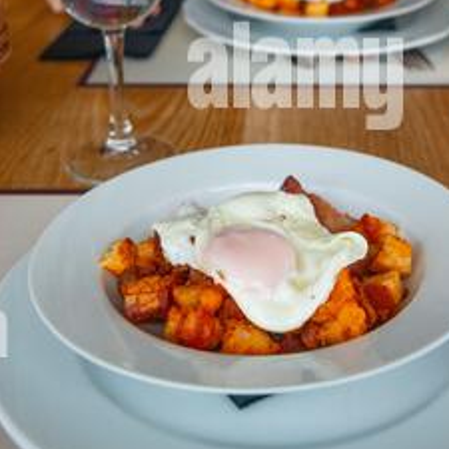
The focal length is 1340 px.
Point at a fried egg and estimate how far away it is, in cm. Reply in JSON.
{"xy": [264, 254], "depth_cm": 59.9}
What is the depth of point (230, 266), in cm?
59.5
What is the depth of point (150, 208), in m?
0.688
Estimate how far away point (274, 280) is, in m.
0.591
